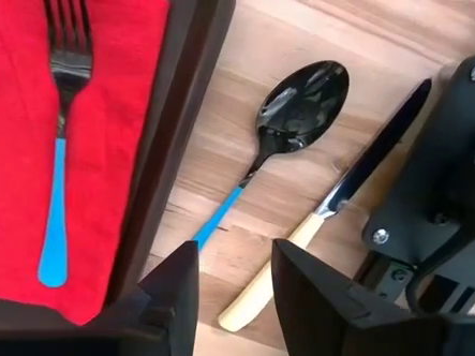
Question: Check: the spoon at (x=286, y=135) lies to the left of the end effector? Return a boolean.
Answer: false

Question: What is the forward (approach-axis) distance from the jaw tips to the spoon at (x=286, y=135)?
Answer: approx. 12.1 centimetres

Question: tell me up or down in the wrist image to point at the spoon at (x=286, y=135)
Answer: up

